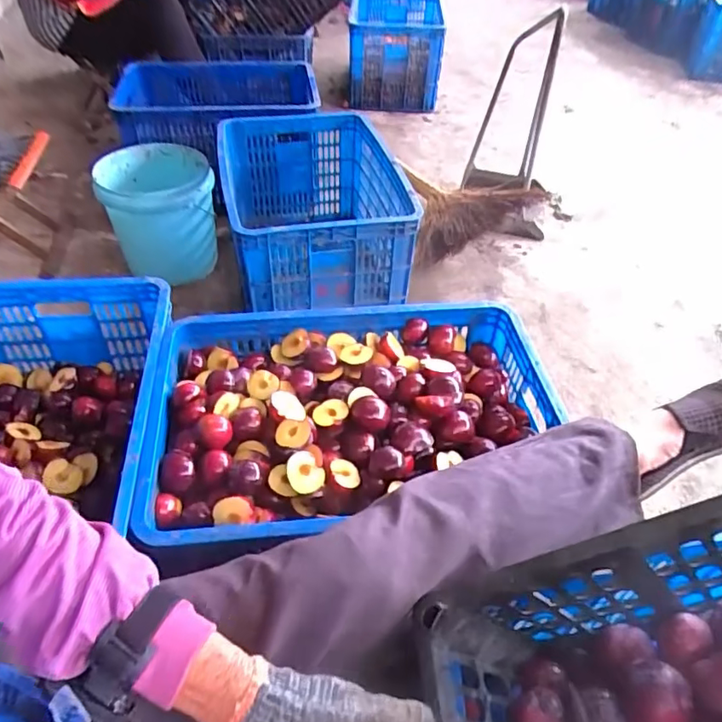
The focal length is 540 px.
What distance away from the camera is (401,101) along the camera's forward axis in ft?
7.150

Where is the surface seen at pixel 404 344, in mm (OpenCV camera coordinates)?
(71, -27, 869)

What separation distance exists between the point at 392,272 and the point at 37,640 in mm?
915

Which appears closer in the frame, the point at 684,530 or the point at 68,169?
the point at 684,530

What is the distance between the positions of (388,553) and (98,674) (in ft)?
0.740

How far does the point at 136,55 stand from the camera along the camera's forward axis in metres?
1.735

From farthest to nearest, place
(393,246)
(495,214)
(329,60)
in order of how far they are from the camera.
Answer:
(329,60) → (495,214) → (393,246)

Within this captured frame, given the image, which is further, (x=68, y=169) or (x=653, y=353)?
(x=68, y=169)

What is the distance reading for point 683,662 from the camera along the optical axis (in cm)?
48.9

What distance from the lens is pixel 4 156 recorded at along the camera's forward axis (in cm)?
131.0

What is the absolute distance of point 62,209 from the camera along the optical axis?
160.6 cm

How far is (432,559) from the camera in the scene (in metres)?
0.490

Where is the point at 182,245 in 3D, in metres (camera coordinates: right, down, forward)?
(-0.441, -0.285, 1.328)

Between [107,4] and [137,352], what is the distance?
133.4 centimetres

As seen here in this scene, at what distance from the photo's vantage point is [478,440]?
73.8 cm

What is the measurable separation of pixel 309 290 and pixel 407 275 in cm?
21.5

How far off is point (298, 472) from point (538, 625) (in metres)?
0.304

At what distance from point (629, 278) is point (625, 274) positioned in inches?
0.72

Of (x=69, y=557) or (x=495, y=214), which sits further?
(x=495, y=214)

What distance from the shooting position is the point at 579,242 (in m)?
1.502

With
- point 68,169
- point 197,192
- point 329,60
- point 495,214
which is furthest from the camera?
point 329,60

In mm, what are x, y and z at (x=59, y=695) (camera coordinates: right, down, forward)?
(-196, 217, 350)

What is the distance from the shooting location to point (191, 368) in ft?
2.616
